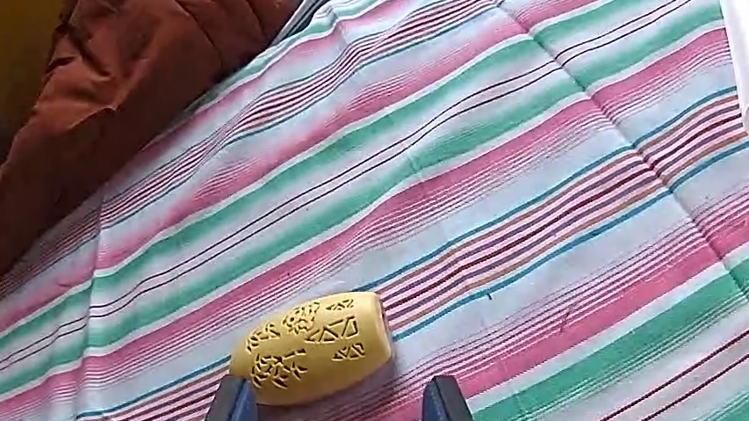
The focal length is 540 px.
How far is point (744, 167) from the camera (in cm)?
18.9
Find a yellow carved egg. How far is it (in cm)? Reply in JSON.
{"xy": [327, 344], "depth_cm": 21.5}
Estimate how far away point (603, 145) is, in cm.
23.0
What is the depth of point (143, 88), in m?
0.40
